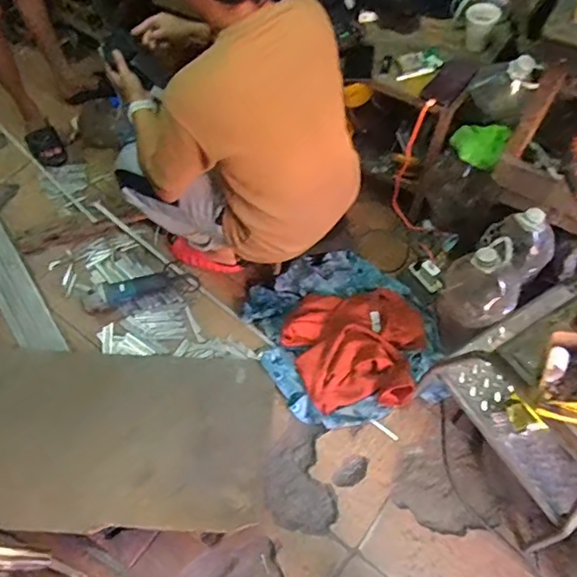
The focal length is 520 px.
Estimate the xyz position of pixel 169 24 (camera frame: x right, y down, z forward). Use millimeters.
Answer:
(-274, -605, 1190)

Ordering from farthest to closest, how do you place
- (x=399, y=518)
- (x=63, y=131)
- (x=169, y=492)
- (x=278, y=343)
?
(x=63, y=131) > (x=278, y=343) > (x=399, y=518) > (x=169, y=492)

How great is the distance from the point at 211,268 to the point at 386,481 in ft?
2.412

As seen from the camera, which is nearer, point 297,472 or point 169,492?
point 169,492

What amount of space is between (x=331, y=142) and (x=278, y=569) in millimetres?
965

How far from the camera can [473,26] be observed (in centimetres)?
125.9

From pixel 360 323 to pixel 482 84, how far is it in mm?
645

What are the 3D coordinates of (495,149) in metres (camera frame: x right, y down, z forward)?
(0.486, -0.325, 1.215)

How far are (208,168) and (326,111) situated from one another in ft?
0.943

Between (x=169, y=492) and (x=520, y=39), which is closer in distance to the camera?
(x=169, y=492)

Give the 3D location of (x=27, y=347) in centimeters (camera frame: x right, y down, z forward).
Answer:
(-71.4, 16.2, 141.6)

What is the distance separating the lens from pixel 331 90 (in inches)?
43.06

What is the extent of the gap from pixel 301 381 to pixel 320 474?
0.751ft

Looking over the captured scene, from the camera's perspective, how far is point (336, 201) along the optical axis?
1239 mm

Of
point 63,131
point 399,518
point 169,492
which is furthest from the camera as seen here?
point 63,131

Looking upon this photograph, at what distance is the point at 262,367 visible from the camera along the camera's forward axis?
1356mm

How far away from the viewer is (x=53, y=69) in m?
1.699

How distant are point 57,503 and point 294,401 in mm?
582

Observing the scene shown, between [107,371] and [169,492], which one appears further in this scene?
[107,371]

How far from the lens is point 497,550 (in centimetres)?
116.8

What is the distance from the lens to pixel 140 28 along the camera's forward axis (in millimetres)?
1188

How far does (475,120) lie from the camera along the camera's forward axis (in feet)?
4.169

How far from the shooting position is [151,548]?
1165 millimetres
